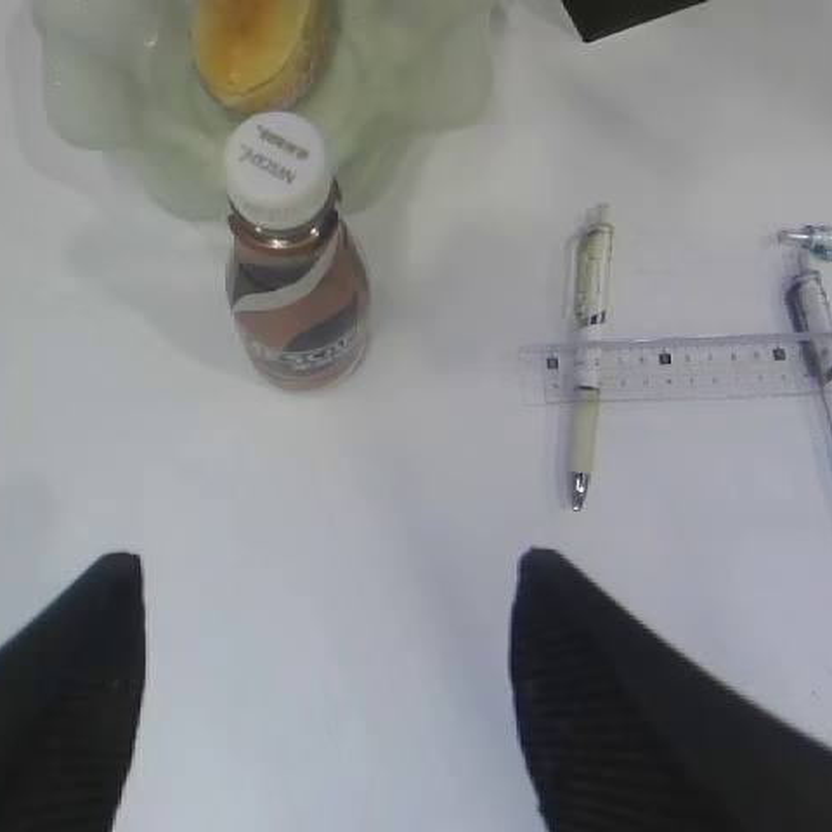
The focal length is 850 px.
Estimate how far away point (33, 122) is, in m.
0.450
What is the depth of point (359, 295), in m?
0.326
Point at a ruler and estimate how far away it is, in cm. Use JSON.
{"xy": [720, 364], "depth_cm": 39.1}
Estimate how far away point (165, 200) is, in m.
0.382
